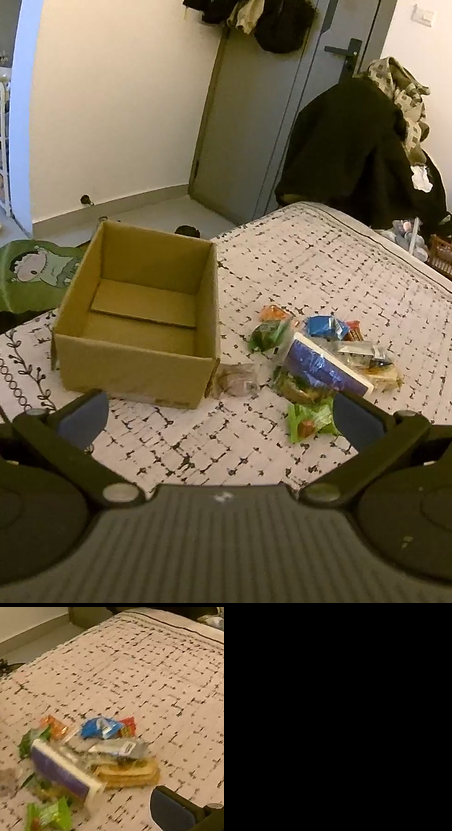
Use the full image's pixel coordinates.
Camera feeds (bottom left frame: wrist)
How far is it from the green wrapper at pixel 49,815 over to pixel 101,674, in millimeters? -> Approximately 328 mm.
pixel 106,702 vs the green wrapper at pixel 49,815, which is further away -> Probably pixel 106,702.
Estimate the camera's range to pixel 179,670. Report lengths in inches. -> Pixel 179,670 sits about 23.1 in away.
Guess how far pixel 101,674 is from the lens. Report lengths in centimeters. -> Estimated at 58.6 cm.
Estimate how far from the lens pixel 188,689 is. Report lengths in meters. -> The camera is 0.540 m from pixel 188,689.
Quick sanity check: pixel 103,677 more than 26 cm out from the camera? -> Yes.
